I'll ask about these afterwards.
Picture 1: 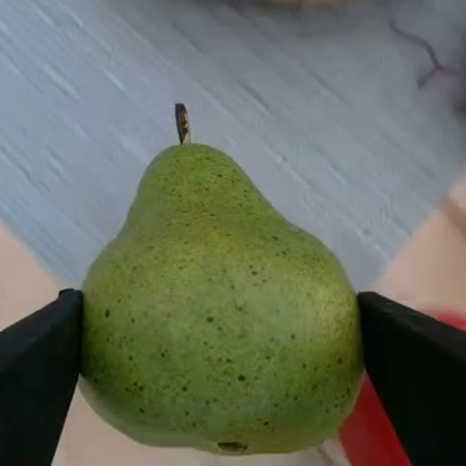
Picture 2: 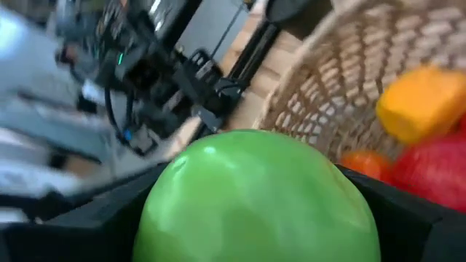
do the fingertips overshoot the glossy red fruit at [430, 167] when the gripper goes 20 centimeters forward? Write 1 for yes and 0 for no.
1
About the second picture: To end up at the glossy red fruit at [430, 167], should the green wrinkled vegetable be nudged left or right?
right
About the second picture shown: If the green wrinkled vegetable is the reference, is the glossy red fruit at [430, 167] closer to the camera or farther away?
farther
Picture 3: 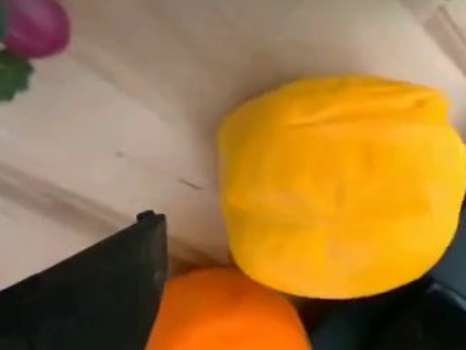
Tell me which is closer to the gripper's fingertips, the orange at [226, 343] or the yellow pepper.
the yellow pepper
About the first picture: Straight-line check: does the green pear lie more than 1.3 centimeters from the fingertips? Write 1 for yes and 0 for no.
1
